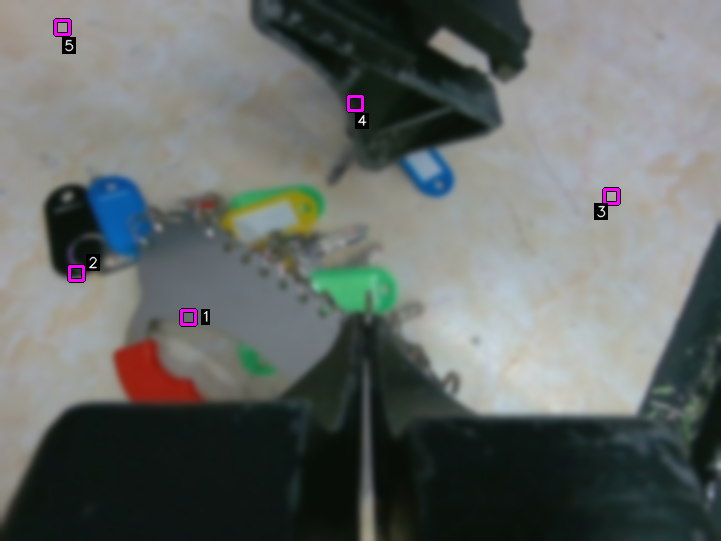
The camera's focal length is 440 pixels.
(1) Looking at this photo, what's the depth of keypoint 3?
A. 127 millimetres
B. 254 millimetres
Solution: B. 254 millimetres
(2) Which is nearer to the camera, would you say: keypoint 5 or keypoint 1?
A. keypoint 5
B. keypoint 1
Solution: B. keypoint 1
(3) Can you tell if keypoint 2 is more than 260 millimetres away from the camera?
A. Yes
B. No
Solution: B. No
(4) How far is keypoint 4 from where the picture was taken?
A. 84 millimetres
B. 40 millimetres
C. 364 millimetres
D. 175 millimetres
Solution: D. 175 millimetres
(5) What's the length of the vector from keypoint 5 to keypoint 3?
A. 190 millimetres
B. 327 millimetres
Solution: B. 327 millimetres
